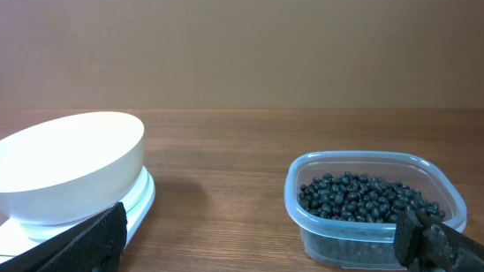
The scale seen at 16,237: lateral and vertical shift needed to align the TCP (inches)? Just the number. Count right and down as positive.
[-10.5, 6.7]
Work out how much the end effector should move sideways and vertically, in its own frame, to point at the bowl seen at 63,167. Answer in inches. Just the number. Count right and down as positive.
[-10.5, 5.6]
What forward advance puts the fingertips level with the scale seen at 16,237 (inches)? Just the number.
5.9
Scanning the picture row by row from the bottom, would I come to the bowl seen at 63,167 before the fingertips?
no
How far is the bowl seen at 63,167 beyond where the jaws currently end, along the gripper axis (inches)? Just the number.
9.4
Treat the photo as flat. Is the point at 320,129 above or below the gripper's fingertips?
above
